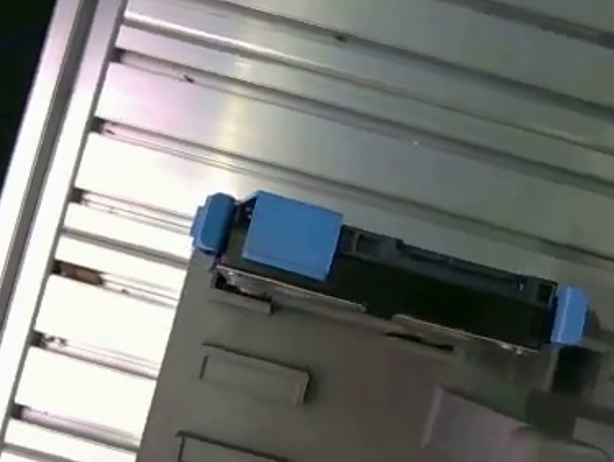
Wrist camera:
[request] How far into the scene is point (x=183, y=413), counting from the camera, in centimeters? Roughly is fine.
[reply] 33 cm
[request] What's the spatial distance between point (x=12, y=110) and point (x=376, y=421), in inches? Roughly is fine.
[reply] 42 in
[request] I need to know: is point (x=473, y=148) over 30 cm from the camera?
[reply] yes
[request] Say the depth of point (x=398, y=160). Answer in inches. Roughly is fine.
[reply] 14 in
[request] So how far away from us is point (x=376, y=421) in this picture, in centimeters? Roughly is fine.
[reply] 33 cm
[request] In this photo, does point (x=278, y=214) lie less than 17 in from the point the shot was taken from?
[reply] yes
